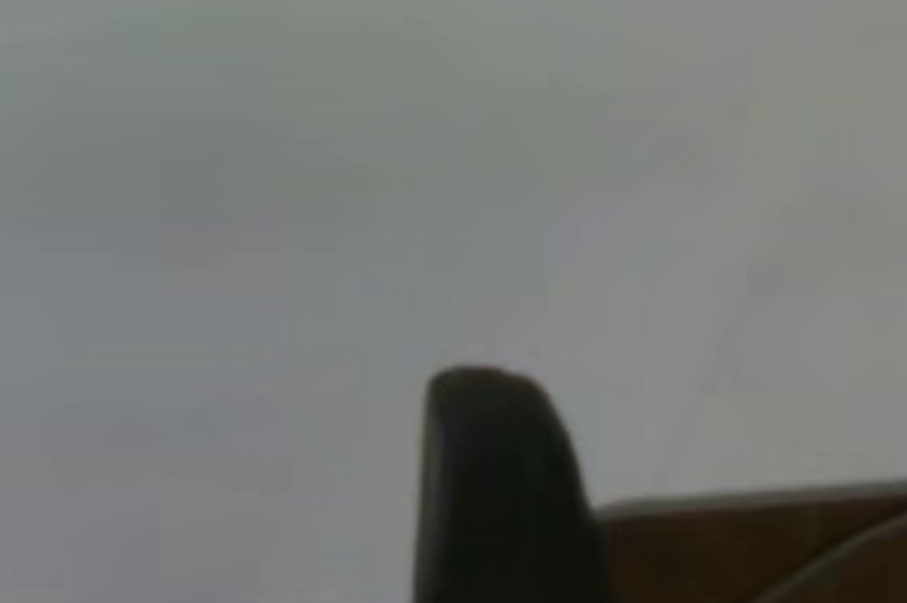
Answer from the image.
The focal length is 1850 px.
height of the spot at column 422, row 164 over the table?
0 millimetres

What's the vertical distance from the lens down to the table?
478 millimetres

